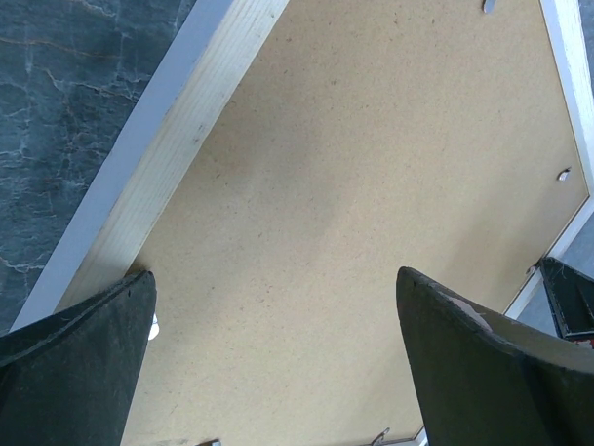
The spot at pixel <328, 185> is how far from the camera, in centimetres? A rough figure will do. 19
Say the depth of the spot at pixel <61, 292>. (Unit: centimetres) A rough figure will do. 13
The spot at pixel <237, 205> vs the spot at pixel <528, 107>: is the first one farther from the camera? nope
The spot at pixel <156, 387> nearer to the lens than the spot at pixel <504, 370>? nope
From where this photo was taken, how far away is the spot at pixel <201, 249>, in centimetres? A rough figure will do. 16
